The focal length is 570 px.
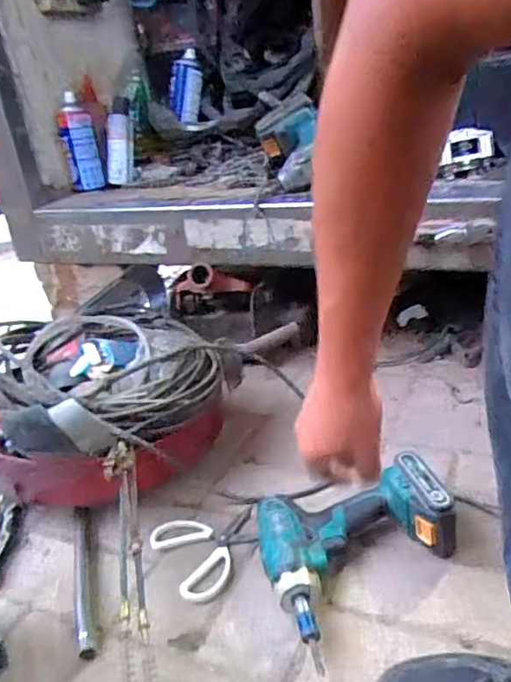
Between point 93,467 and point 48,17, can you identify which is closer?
point 93,467

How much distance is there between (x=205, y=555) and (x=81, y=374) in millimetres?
277

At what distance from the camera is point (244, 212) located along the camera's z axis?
930mm

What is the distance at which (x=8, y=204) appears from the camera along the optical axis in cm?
109.0

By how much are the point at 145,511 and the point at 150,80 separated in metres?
0.992

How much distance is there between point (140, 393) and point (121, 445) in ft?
0.277

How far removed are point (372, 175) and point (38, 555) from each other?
23.58 inches

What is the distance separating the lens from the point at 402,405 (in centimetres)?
88.1

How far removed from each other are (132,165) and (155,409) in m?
0.660

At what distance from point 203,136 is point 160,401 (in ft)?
2.226

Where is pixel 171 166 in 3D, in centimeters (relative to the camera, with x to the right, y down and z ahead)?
(-17.1, -35.6, 119.2)

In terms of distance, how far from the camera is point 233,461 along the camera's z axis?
799 millimetres

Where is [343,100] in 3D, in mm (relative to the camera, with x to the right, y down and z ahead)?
(49, -134, 325)

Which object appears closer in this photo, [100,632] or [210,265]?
[100,632]

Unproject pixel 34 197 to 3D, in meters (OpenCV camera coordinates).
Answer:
(-0.425, -0.275, 1.115)

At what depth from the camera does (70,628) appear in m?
0.580

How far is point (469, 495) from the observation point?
2.271ft

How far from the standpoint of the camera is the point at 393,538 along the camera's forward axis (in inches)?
24.93

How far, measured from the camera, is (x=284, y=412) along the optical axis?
2.940 ft

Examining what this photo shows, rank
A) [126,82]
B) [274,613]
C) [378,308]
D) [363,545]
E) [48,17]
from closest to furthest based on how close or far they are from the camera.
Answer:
[378,308] → [274,613] → [363,545] → [48,17] → [126,82]

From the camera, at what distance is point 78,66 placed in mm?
1156

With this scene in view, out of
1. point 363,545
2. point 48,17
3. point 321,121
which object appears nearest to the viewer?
point 321,121

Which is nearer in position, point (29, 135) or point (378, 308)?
point (378, 308)
